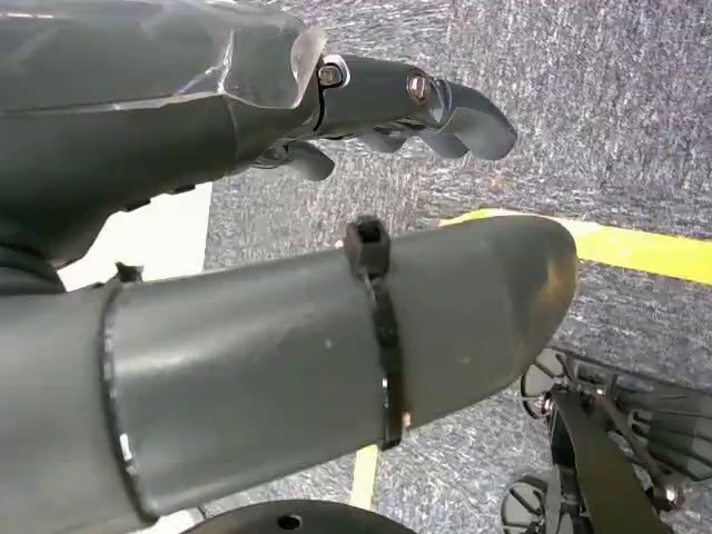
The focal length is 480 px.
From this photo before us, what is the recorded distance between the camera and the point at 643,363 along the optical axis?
50.8 cm

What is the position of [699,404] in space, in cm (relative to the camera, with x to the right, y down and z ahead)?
(35.5, 14.2, 46.2)

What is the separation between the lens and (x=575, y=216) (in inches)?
21.87

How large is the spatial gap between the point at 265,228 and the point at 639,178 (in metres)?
0.677

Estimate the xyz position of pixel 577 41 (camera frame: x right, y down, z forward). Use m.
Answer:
(0.264, -0.268, 0.546)

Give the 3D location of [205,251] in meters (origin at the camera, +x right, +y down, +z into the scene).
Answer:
(-0.344, -0.034, 1.123)

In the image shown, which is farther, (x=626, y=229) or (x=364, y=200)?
(x=364, y=200)

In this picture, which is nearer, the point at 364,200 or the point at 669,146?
the point at 669,146

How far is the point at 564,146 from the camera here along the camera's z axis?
0.561 m

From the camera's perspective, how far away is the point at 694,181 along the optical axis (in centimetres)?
47.0

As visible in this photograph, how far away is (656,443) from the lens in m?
0.487

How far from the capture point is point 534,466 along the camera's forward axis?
24.04 inches

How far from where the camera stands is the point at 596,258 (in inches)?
21.20

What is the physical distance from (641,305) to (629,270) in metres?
0.041

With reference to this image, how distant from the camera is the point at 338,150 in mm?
823

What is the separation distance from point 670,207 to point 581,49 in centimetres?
21.4

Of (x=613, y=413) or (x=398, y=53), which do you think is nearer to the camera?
(x=613, y=413)

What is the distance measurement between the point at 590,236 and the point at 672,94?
6.78 inches

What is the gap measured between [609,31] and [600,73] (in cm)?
4.7

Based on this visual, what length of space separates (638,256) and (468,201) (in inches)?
9.01

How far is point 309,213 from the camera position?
0.878m
